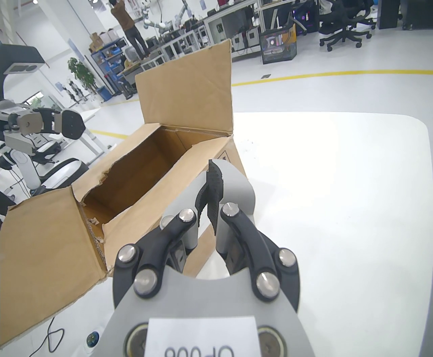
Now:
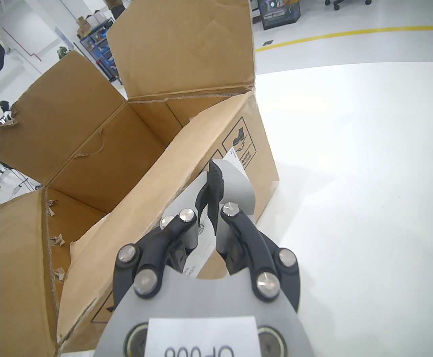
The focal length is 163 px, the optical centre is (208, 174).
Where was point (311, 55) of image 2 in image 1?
[304, 91]
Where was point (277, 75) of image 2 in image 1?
[269, 115]
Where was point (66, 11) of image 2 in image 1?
[81, 26]
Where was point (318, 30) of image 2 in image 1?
[311, 68]
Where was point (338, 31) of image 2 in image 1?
[329, 71]
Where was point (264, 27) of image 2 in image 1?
[264, 62]
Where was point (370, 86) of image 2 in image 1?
[339, 133]
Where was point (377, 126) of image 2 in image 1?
[340, 165]
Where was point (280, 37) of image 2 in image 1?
[277, 72]
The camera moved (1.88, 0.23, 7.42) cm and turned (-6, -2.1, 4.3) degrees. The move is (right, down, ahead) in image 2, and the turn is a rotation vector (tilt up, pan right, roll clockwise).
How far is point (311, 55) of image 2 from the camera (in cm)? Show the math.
In image 1: (304, 91)
Lens distortion: too large to triangulate
Depth by eye ≈ 142.7 cm
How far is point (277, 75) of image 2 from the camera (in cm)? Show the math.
In image 1: (269, 115)
Lens distortion: too large to triangulate
Depth by eye ≈ 41.0 cm
